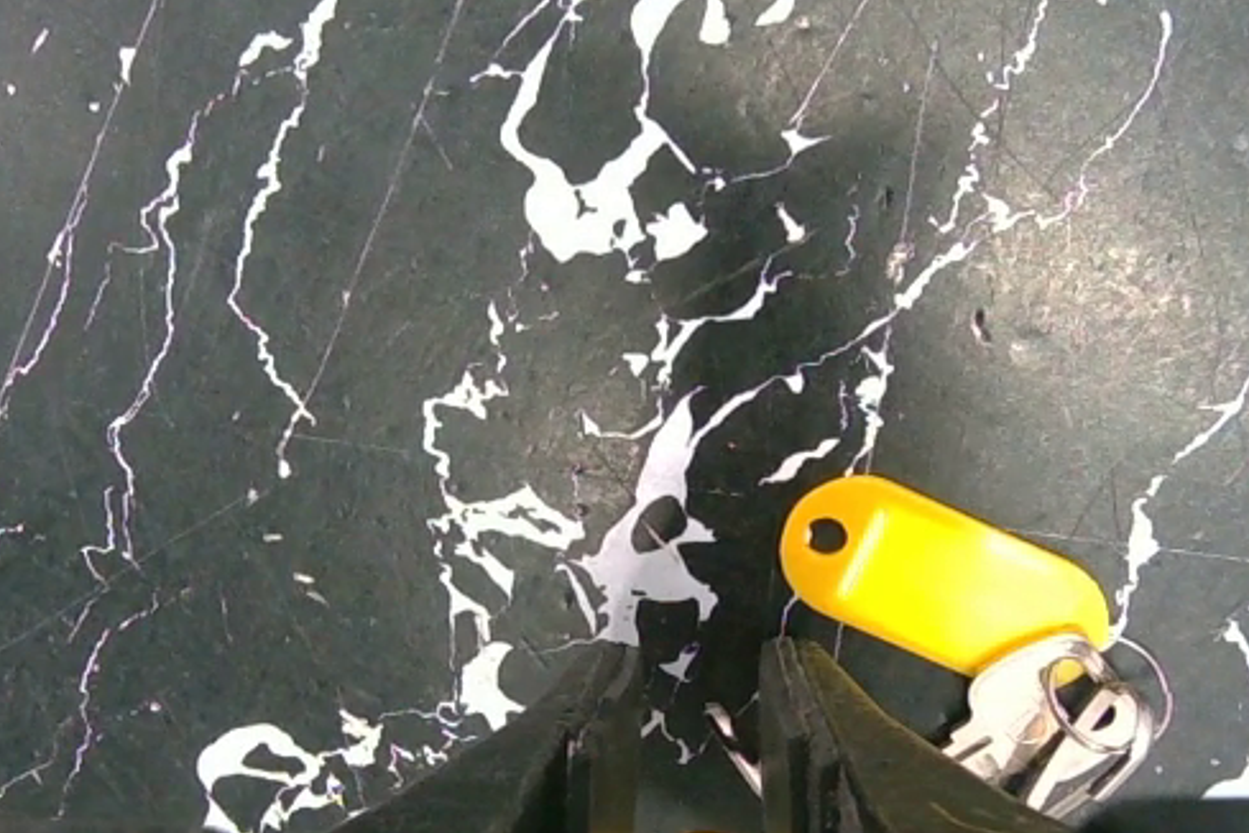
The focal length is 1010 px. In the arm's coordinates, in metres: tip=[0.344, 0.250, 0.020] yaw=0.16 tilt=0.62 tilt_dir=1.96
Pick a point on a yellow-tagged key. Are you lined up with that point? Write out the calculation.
Yellow-tagged key: at (882, 558)
Spot straight below the gripper: (672, 630)
Offset right in the image ≈ 0.031 m
Offset up in the image ≈ 0.014 m
Image right, in the arm's axes = (cos(yaw), sin(yaw)) = (cos(0.16), sin(0.16)) = (0.987, 0.159)
Image up, in the arm's axes = (-sin(yaw), cos(yaw)) = (-0.159, 0.987)
Move = offset right × image right + offset up × image up = 0.031 × (0.987, 0.159) + 0.014 × (-0.159, 0.987) = (0.028, 0.019) m
Target = tip + move = (0.344, 0.250) + (0.028, 0.019) = (0.372, 0.269) m
Distance to move = √(0.028² + 0.019²) = 0.034 m
Lined up (within 0.02 m)? 0.034 ≥ 0.02, so no
